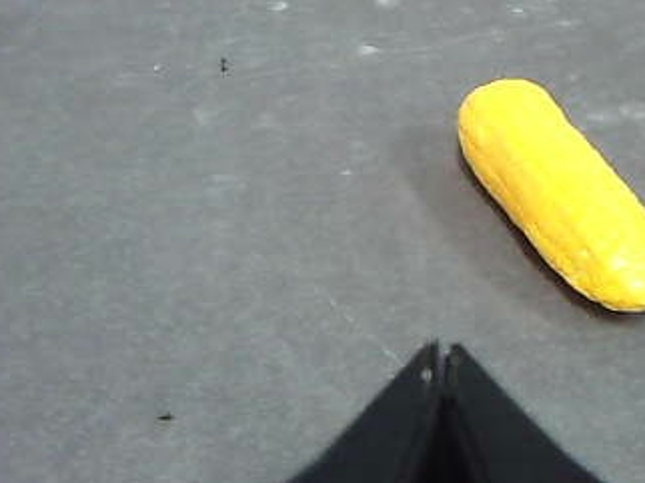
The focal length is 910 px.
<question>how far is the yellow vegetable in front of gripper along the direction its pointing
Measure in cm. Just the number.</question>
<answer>20.5</answer>
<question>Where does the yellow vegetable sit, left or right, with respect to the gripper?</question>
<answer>right</answer>
